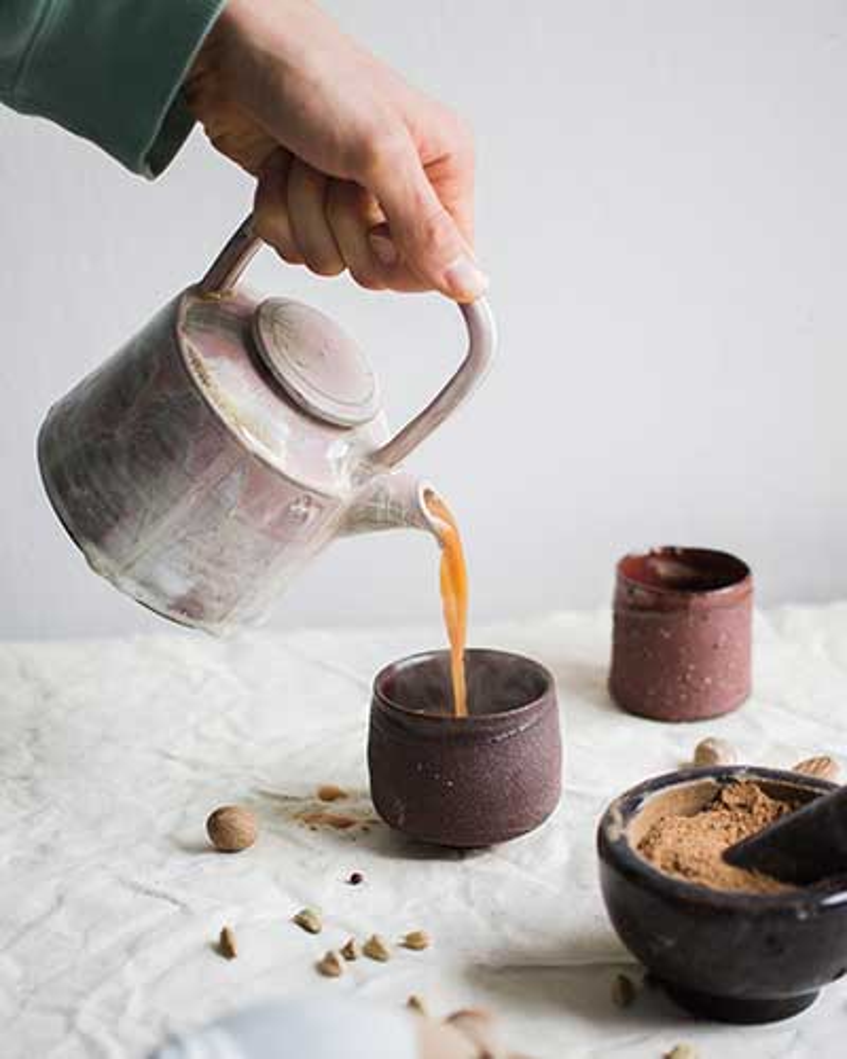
Question: Does a 6.1 inches opening suffice to grasp the dark clay cup located at [466, 750] across its width?
Answer: Yep

Question: Distance, the dark clay cup located at [466, 750] to the teapot handle located at [445, 392], in inches?
Answer: 6.2 inches

Question: Tell me how far into the scene the teapot lid sits, measured from the camera. Measure in inches.
Answer: 40.7 inches

